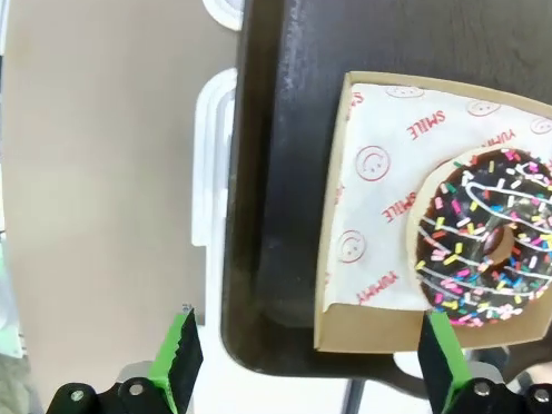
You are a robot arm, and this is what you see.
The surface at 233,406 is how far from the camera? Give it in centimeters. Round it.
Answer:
49 cm.
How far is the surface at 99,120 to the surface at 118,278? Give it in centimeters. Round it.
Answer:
Estimated: 18 cm.
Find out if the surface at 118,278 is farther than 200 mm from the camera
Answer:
Yes.
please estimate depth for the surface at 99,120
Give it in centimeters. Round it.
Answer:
Somewhere near 40 cm.
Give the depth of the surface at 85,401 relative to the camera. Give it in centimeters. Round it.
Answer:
Roughly 9 cm from the viewpoint.
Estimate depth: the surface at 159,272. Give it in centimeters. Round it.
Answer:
The camera is 44 cm from the surface at 159,272.
